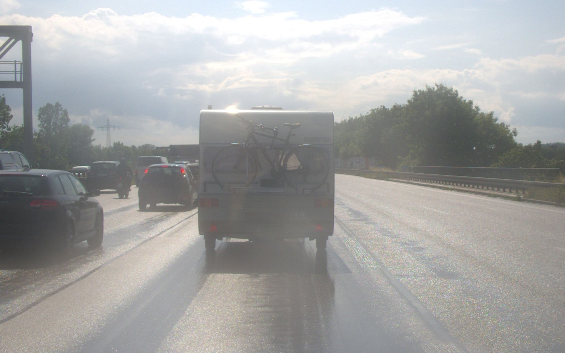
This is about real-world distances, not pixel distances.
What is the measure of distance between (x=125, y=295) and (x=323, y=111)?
17.7 feet

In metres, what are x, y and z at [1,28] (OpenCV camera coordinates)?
(-13.27, -6.81, 47.88)

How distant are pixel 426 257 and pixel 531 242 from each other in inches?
145

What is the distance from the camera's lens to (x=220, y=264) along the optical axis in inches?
612

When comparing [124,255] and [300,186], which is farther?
[124,255]

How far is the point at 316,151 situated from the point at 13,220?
15.3 feet

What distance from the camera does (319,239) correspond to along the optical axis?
15944 millimetres

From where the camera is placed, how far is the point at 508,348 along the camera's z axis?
8.25 metres

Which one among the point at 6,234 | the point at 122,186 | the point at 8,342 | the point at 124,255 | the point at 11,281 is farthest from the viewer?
the point at 122,186

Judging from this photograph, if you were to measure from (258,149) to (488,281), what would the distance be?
4.26 meters

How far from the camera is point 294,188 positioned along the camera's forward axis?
15404 mm

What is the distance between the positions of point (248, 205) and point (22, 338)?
7137mm

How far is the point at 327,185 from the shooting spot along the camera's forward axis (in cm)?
1530

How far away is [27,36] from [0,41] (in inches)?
64.7

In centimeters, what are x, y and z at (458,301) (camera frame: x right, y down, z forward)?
(197, 142, 1120)

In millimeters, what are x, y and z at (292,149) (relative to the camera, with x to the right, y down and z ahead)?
(179, -355, 15268)

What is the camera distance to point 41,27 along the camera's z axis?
4852 centimetres

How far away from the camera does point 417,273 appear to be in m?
13.6

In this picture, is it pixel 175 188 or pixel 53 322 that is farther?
pixel 175 188

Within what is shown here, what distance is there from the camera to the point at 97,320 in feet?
31.7

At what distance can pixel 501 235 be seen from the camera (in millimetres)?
20709

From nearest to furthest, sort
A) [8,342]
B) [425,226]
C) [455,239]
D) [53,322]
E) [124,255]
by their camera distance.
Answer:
[8,342] < [53,322] < [124,255] < [455,239] < [425,226]

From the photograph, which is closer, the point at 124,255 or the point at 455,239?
the point at 124,255
